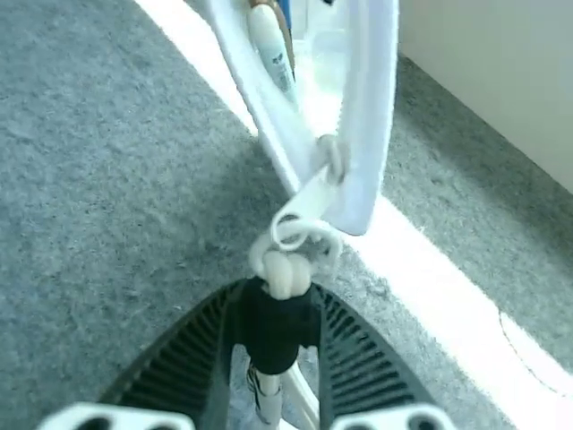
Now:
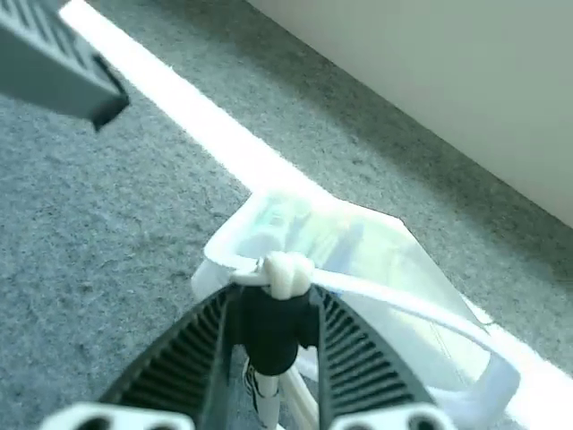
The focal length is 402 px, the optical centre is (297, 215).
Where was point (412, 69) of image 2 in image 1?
[510, 81]
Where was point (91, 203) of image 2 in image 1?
[147, 201]
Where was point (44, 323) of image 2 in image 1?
[83, 333]
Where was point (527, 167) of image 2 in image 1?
out of view
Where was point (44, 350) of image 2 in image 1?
[79, 364]
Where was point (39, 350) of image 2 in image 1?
[74, 364]
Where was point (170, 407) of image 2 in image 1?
on the gripper
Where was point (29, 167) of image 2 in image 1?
[88, 154]
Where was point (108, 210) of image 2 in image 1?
[164, 211]
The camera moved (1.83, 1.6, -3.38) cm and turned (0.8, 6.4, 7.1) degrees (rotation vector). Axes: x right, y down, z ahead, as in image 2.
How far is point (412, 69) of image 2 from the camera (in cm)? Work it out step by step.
Match in image 1: (510, 81)
Lens distortion: small
Without the rotation = (510, 81) rotated by (-0.8, -6.4, -7.1) degrees = (438, 72)
Disparity in x = 438 − 412 = 26 px
Pixels from centre = 438 − 297 = 141 px
Depth = (focal length × move right − pixels from centre × move ahead) / disparity = (402 × 1.83 − 141 × (-3.38)) / 26 = (735.66 − (-476.58)) / 26 = 1212.24 / 26 = 46.6 cm
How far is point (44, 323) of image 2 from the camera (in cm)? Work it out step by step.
Match in image 1: (83, 333)
Lens distortion: small
Without the rotation = (83, 333) rotated by (-0.8, -6.4, -7.1) degrees = (39, 378)
Disparity in y = 378 − 323 = 55 px
Pixels from centre = 378 − 215 = 163 px
Depth = (focal length × move down − pixels from centre × move ahead) / disparity = (402 × 1.6 − 163 × (-3.38)) / 55 = (643.2 − (-550.94)) / 55 = 1194.14 / 55 = 21.7 cm
